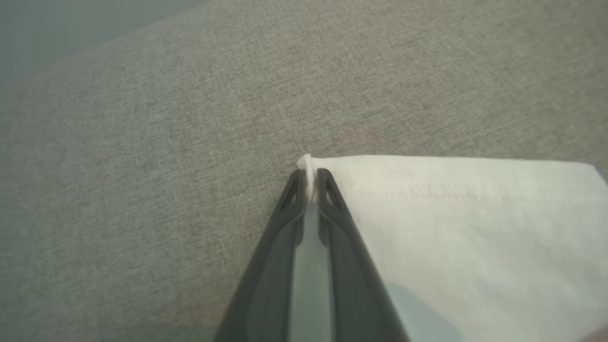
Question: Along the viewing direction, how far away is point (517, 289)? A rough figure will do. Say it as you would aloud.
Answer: eight centimetres

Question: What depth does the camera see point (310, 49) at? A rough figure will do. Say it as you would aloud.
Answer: twelve centimetres

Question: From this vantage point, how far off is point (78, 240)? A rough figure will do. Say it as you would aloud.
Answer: ten centimetres

